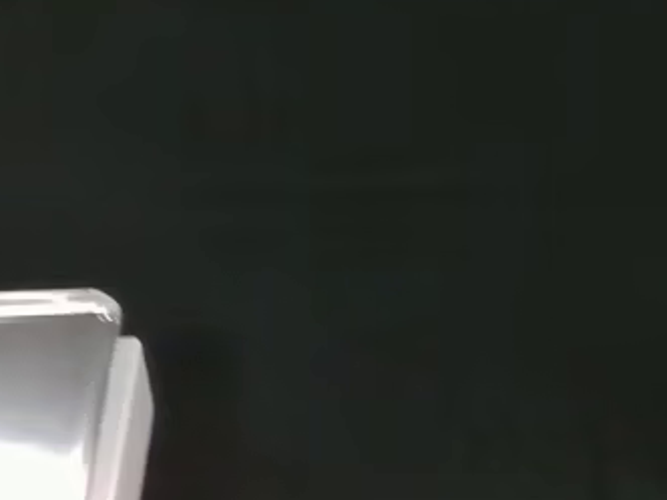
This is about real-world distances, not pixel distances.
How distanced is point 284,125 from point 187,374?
23.3 centimetres

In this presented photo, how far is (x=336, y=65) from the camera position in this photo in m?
0.884

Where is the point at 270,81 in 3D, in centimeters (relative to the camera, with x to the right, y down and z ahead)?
(-4.4, -11.9, 86.6)

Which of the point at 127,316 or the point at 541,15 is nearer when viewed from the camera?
the point at 127,316

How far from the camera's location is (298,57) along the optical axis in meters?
0.891

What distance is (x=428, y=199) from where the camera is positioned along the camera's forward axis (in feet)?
2.497

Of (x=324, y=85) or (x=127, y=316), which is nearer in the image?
(x=127, y=316)

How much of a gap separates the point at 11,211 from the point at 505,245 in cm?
29.6

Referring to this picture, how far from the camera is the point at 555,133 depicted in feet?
2.669

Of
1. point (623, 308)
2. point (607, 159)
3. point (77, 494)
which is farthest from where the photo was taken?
point (607, 159)

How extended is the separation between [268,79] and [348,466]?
1.165 ft

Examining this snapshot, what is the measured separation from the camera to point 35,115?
0.837m

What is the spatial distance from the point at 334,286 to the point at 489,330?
3.69 inches

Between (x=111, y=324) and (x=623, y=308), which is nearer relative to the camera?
(x=111, y=324)

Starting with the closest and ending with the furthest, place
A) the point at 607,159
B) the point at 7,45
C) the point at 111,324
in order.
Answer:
the point at 111,324 < the point at 607,159 < the point at 7,45

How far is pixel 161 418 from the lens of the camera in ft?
2.058

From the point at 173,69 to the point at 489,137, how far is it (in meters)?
0.233

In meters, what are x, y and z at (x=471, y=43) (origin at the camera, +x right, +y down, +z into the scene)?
(0.102, -0.154, 0.903)

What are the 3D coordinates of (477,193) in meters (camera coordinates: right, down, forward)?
(0.090, -0.035, 0.764)

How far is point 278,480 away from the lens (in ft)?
1.948

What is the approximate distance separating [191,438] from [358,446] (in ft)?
0.270

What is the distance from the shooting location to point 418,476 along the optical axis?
0.593 m

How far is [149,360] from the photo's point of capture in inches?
25.91
